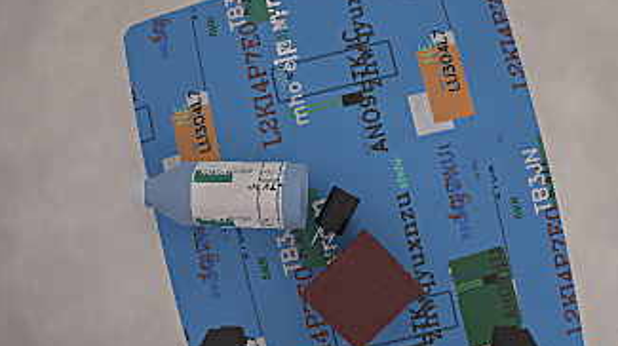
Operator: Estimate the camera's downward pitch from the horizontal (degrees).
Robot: 82 deg
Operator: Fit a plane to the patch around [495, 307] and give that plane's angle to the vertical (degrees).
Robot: 90 deg
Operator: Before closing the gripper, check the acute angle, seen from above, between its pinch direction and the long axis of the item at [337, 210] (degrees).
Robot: 62 deg
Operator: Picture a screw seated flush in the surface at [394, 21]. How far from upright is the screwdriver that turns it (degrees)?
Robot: 0 deg
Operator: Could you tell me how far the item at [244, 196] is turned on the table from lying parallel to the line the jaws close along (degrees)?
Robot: 2 deg
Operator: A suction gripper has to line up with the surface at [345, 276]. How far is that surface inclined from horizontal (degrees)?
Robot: 0 deg
